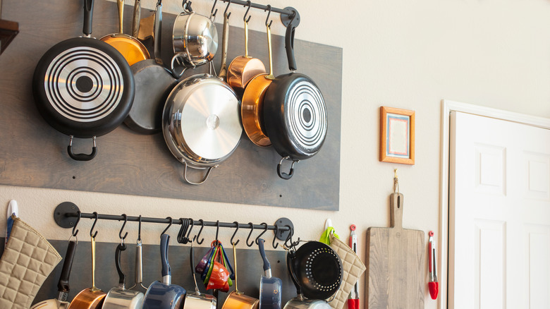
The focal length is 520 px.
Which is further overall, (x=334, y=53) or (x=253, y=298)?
(x=334, y=53)

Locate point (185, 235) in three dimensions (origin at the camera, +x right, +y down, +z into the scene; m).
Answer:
(-0.28, 0.25, 1.62)

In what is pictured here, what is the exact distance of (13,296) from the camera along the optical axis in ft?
4.50

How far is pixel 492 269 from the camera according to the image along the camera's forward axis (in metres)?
2.12

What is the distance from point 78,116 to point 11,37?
1.25ft

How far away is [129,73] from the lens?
59.2 inches

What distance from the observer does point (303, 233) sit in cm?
185

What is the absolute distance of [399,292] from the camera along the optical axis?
196 cm

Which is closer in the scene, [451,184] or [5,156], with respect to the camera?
[5,156]

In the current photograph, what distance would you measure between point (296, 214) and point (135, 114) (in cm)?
66

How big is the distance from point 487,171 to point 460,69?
44 cm

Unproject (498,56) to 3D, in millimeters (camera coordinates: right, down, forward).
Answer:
(976, -430, 2291)

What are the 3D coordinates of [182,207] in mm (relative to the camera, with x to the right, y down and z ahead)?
(-298, 171, 1684)

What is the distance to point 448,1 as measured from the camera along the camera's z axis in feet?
7.27

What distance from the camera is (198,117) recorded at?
1.62 metres

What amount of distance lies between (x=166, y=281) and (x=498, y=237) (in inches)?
55.0

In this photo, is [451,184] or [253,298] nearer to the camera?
[253,298]

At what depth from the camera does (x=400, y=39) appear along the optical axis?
211 centimetres

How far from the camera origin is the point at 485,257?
212 cm

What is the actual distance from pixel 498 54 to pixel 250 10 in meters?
1.16

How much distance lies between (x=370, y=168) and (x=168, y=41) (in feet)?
2.90
